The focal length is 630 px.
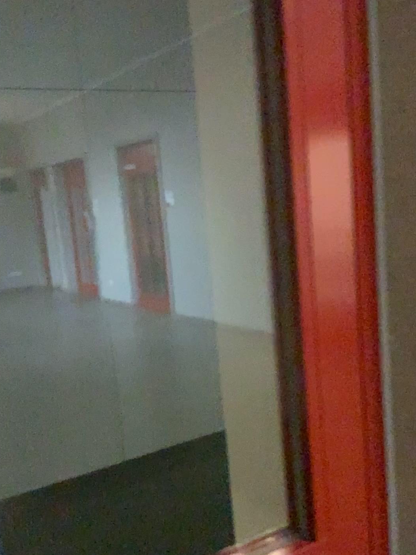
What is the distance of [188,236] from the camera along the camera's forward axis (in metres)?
3.76

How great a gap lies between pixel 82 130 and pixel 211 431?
6.38 feet

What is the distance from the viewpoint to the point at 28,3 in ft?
10.5

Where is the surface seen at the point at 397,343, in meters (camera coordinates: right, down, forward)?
(0.24, 0.08, 0.81)

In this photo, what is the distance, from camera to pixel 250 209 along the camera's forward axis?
1304 mm

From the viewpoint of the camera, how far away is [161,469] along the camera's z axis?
3593 millimetres

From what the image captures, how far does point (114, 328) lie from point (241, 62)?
242cm

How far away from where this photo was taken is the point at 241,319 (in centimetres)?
135

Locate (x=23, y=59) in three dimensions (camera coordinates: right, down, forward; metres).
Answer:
(-0.92, -1.09, 3.18)

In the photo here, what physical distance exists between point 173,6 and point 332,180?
10.6 ft

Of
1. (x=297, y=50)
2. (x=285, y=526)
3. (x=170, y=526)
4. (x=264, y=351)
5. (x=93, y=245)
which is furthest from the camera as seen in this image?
(x=93, y=245)

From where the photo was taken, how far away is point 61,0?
3275mm

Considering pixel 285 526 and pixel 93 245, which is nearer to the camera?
pixel 285 526

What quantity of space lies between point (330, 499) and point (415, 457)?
0.42ft

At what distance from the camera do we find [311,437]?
2.56 ft

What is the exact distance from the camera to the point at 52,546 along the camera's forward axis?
2828 millimetres

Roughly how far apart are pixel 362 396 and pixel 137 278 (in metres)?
2.87

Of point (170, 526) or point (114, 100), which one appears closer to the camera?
point (170, 526)

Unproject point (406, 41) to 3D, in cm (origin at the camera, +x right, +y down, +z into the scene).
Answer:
(23, -28, 76)

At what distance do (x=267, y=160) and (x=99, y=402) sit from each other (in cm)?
295

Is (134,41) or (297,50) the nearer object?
(297,50)

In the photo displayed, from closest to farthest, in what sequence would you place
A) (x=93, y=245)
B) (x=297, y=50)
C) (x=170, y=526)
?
(x=297, y=50)
(x=170, y=526)
(x=93, y=245)

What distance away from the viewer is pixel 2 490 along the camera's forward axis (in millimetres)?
3178
